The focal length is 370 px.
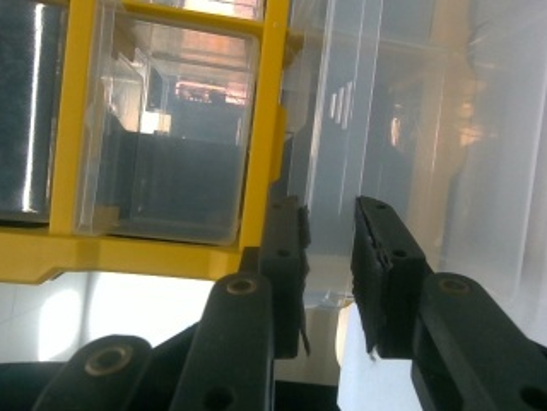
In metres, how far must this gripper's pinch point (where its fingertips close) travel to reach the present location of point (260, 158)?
0.090

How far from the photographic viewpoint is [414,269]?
7.3cm

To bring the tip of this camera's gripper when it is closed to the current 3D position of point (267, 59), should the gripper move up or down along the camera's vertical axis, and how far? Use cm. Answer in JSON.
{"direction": "up", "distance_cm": 8.3}

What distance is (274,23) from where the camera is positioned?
0.190m

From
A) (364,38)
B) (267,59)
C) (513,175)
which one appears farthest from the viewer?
(267,59)

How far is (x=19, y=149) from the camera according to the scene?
0.595 feet

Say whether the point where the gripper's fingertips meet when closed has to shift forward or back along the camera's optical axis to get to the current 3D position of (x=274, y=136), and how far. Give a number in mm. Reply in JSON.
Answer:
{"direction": "forward", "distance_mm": 83}

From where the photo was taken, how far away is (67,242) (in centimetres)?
17.9

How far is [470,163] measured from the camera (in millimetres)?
189

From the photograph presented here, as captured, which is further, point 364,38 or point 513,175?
point 513,175

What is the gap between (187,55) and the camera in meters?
0.203

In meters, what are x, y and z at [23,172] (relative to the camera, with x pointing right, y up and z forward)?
(-0.119, 0.016, 0.182)

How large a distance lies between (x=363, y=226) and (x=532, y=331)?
0.114 m

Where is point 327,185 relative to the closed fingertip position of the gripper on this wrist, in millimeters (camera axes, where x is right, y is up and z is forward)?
(-1, 13, -20)

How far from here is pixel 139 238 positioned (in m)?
0.191

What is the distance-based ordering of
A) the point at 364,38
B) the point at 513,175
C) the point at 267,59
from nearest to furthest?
the point at 364,38, the point at 513,175, the point at 267,59

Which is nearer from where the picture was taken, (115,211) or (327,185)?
(327,185)

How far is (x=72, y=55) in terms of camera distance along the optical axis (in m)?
0.176

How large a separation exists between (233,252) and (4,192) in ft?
0.366

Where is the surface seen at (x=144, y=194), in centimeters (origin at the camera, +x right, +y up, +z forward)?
(-6.9, 0.6, 20.2)

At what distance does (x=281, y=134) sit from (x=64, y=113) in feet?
0.344

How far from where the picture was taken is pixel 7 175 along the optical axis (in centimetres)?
18.1

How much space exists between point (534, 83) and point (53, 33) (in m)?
0.225

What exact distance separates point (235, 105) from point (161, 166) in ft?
0.169

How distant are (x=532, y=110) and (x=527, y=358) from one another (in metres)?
0.147

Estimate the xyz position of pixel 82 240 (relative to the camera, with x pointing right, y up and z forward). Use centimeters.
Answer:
(-9.0, -1.7, 18.0)
